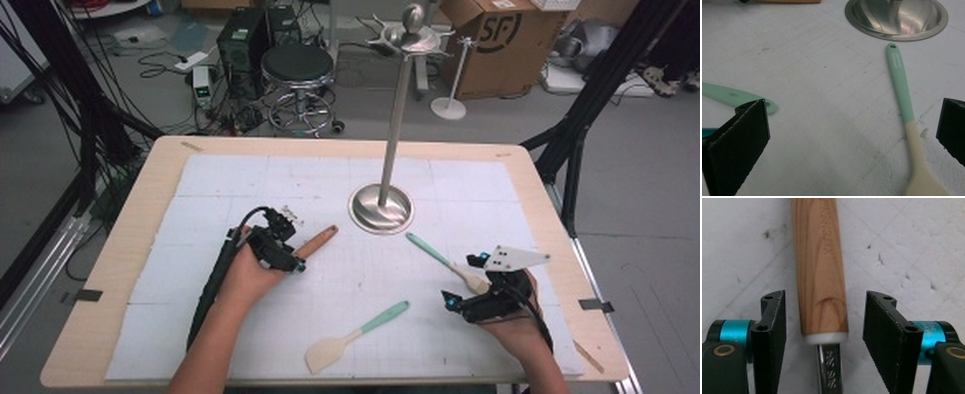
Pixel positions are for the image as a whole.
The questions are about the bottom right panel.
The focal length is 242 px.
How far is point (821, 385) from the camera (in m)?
0.09
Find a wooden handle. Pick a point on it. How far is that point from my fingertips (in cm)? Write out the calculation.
Where the fingertips would meet: pixel (823, 315), depth ≈ 11.4 cm
Wooden handle: pixel (820, 250), depth ≈ 10.9 cm
Ahead = object depth − fingertip depth = 10.9 − 11.4 = -0.5 cm
Right of the fingertips ≈ -0.2 cm
Down from the fingertips ≈ -3.0 cm
Distance = √(ahead² + right² + down²) = √((-0.5)² + (-0.2)² + (-3.0)²) = 3.0 cm
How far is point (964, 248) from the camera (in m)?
0.13
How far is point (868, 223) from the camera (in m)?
0.13
